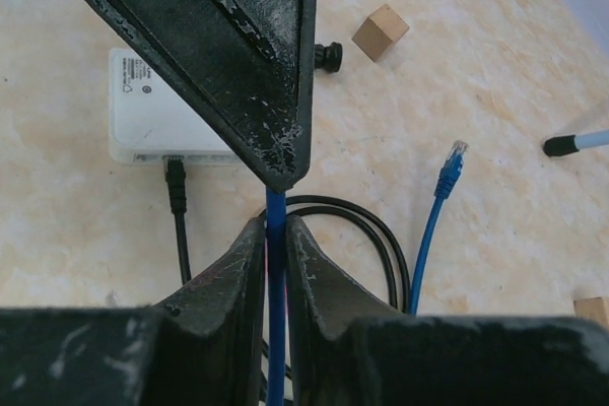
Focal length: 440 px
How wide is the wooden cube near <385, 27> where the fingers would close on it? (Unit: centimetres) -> Around 4.0 cm.
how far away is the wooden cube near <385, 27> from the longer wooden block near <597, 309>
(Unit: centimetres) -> Around 27.7 cm.
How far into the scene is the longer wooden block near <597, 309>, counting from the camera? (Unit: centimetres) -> Around 33.8 cm.
